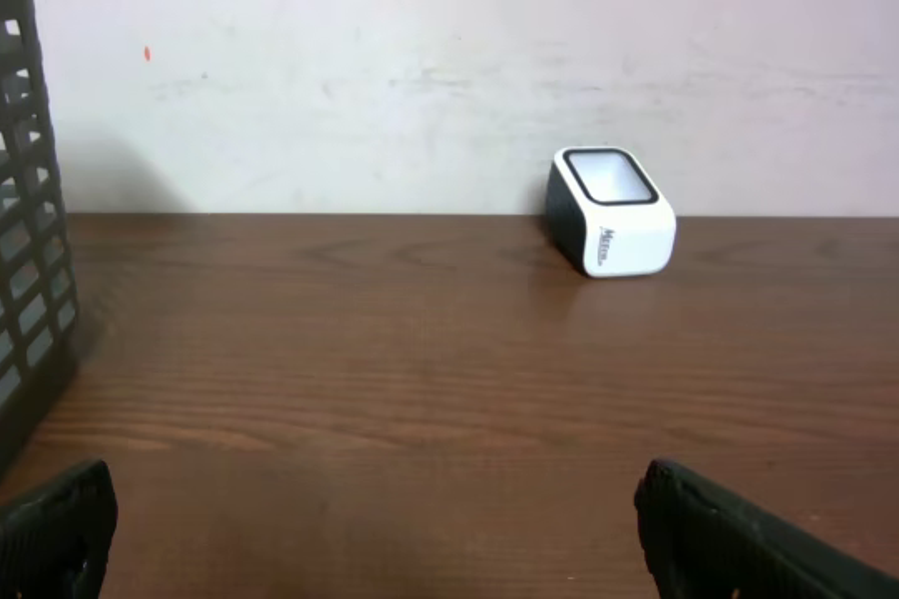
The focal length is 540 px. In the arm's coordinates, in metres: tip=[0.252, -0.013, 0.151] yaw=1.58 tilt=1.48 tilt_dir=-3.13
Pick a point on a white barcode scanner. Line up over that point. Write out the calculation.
White barcode scanner: at (610, 215)
Going straight down, the gripper lands: below the picture
Gap right in the picture ≈ 0.213 m
Gap up in the picture ≈ 0.381 m
Picture right, in the arm's axes = (cos(yaw), sin(yaw)) = (cos(1.58), sin(1.58)) = (-0.009, 1.000)
Picture up, in the arm's axes = (-sin(yaw), cos(yaw)) = (-1.000, -0.009)
Move = gap right · picture right + gap up · picture up = 0.213 · (-0.009, 1.000) + 0.381 · (-1.000, -0.009) = (-0.383, 0.210) m
Goal = tip + move = (0.252, -0.013) + (-0.383, 0.210) = (-0.131, 0.197) m
Distance to move = √((-0.383)² + 0.210²) = 0.437 m
Already lined up (within 0.02 m)? 0.437 ≥ 0.02, so no
